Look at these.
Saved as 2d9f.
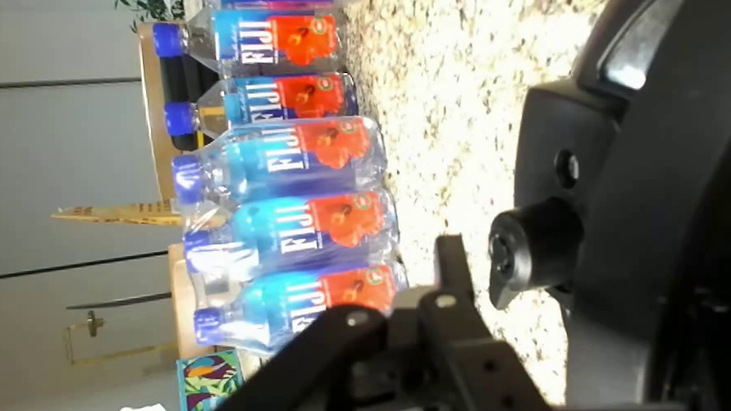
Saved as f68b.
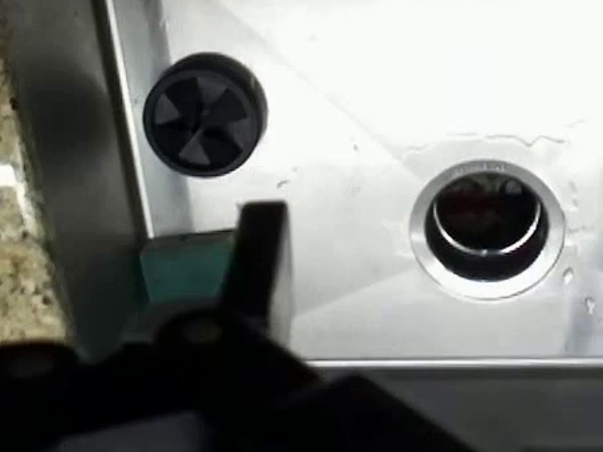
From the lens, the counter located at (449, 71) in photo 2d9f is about 406 mm away.
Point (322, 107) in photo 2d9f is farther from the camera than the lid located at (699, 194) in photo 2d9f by 470 mm.
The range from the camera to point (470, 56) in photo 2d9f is 375 mm.
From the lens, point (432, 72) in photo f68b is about 668 mm away.
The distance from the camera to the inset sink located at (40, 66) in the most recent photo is 600 mm.
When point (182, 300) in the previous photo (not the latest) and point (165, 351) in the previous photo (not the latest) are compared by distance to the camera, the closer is point (182, 300) in the previous photo (not the latest).
